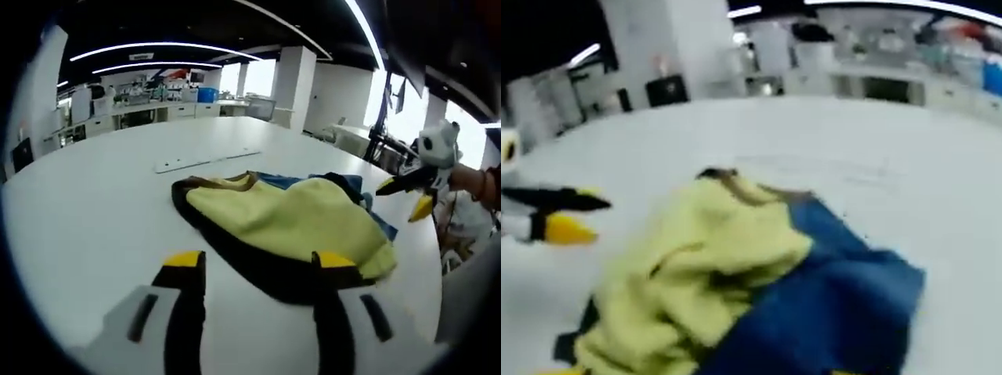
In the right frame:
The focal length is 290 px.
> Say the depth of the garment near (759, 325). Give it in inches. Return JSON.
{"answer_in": 5.6}
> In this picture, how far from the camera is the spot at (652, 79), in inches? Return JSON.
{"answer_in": 111.2}
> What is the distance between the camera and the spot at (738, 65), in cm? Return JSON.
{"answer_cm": 255.1}
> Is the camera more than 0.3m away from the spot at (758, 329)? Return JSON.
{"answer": false}
